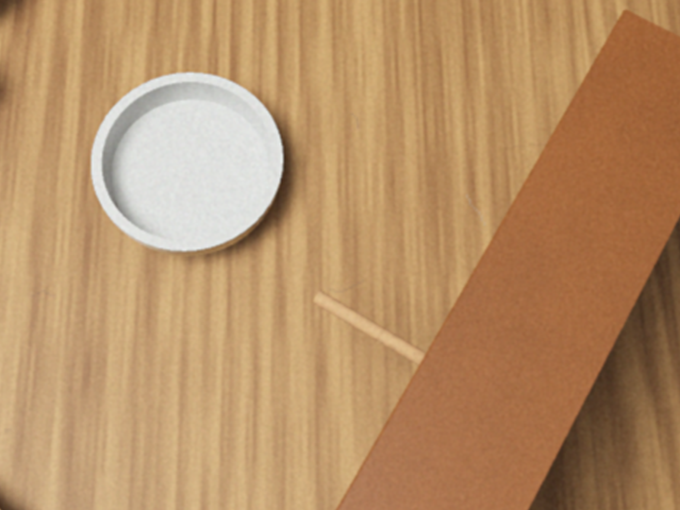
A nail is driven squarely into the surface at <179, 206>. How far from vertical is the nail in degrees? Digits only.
0

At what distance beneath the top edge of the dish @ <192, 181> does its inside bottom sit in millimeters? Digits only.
12

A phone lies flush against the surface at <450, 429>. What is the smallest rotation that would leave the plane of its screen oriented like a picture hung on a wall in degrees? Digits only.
90

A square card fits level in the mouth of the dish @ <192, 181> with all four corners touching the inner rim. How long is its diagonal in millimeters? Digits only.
58

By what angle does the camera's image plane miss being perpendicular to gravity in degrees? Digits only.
17

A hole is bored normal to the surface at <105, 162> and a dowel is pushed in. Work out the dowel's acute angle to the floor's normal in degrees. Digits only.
78

